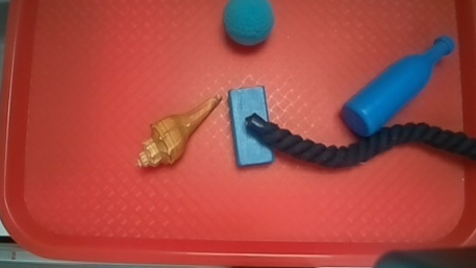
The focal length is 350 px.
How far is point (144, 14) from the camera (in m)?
0.293
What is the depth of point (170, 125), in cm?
27.1
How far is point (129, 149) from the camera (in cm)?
28.7
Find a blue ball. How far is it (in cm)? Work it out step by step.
Location: (249, 18)
Opposite edges: (224, 19), (274, 19)
Apparent size = 274 - 224 = 50 px
Actual size ≈ 3.9 cm
Depth = focal length · actual size / apparent size = 350 · 3.9 / 50 = 27.3 cm
